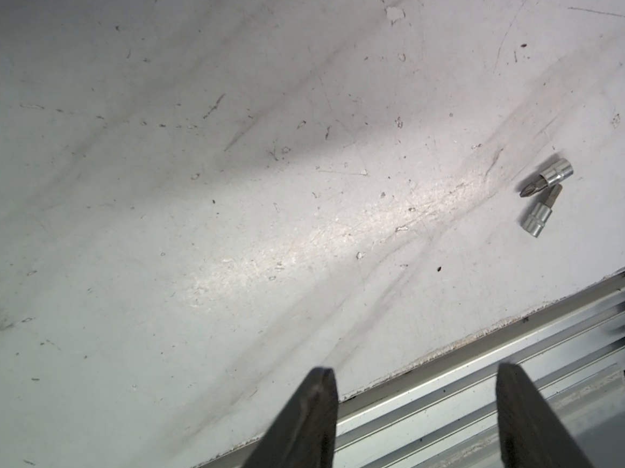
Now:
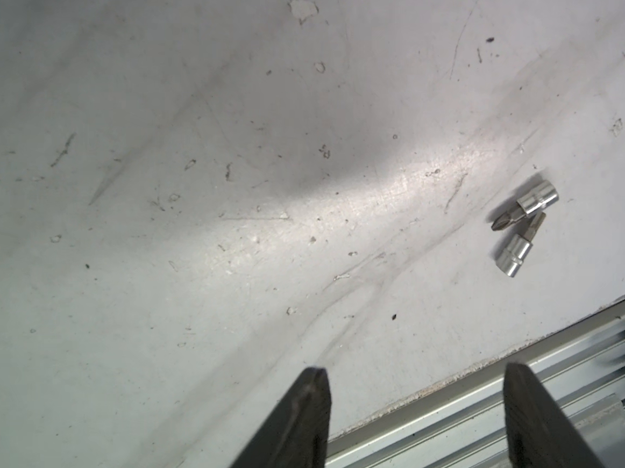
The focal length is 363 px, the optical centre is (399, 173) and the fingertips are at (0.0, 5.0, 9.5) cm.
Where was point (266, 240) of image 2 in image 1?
[348, 191]
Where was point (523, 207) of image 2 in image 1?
[545, 178]
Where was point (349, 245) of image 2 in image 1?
[410, 201]
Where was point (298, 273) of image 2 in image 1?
[369, 222]
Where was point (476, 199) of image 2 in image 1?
[508, 170]
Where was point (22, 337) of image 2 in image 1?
[154, 259]
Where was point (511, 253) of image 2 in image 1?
[535, 217]
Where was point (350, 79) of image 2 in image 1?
[422, 67]
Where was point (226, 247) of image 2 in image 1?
[317, 195]
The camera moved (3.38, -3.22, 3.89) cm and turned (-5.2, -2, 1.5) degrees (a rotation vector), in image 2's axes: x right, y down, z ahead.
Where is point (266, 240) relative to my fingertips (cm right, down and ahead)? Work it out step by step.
Match in image 1: (348, 191)
Lens distortion: small
Without the rotation = (348, 191) rotated by (5.2, 2, -1.5) degrees = (361, 159)
Parallax in x = 361 − 266 = 95 px
Pixels from centre = 361 − 399 = -38 px
Depth = (focal length × move right − pixels from centre × move ahead) ÷ parallax = (363 × 3.38 − (-38) × 3.89) ÷ 95 = (1226.94 − (-147.82)) ÷ 95 = 1374.76 ÷ 95 = 14.5 cm
Right of the camera ≈ -5.3 cm
Down from the camera ≈ 2.5 cm
From the fingertips = (right, down, depth) − fingertips = (-5.3, 2.5, 14.5) − (0.0, 5.0, 9.5) = (-5.3, -2.5, 5.0) cm
Would closing now pinch that exact spot? no
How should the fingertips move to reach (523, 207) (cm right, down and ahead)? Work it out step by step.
Match in image 1: (545, 178)
Lens distortion: small
Without the rotation = (545, 178) rotated by (5.2, 2, -1.5) degrees = (560, 141)
Parallax in y = 141 − 207 = -66 px
Pixels from centre = 141 − 173 = -32 px
Depth = (focal length × move down − pixels from centre × move ahead) ÷ parallax = (363 × (-3.22) − (-32) × 3.89) ÷ (-66) = (-1168.86 − (-124.48)) ÷ (-66) = -1044.38 ÷ (-66) = 15.8 cm
Right of the camera = (x − centre x) × depth ÷ focal length = (523 − 399) × 15.8 ÷ 363 = 5.4 cm
Down from the camera = (y − centre y) × depth ÷ focal length = (207 − 173) × 15.8 ÷ 363 = 1.5 cm
From the fingertips = (right, down, depth) − fingertips = (5.4, 1.5, 15.8) − (0.0, 5.0, 9.5) = (5.4, -3.5, 6.3) cm
Would closing now pinch that exact spot? no
